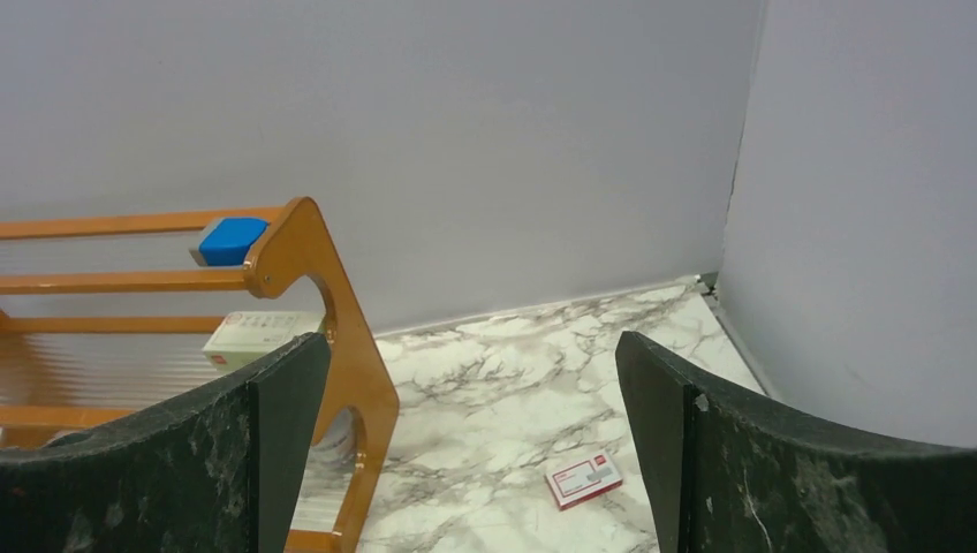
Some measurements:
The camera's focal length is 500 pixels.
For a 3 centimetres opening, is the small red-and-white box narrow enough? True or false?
False.
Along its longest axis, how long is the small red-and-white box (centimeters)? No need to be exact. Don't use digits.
Seven centimetres.
